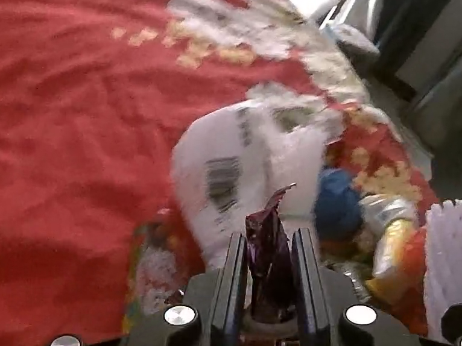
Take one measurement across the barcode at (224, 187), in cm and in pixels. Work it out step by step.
Actual size ≈ 2.7 cm
Edges: (223, 158), (225, 211)
Size in pixels = √((225 - 223)² + (211 - 158)²) = 53 px
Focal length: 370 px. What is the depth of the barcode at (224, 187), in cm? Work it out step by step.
Depth = focal length × actual size / size in pixels = 370 × 2.7 / 53 = 18.8 cm
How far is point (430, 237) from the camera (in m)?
0.170
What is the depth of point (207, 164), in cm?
19.2
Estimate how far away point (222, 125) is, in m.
0.197
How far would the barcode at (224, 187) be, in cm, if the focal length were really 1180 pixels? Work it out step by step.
Depth = focal length × actual size / size in pixels = 1180 × 2.7 / 53 = 60.1 cm
